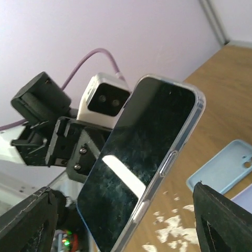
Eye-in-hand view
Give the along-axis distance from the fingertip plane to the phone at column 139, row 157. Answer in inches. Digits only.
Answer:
2.4
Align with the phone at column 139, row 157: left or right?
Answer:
right
